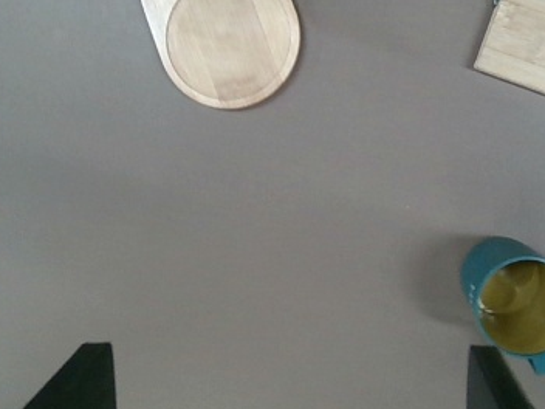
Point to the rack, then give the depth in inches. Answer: I can't spot any rack.
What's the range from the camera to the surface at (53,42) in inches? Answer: about 23.8 in
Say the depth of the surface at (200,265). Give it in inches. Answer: about 23.9 in
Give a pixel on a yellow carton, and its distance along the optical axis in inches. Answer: I don't see any yellow carton in this image.
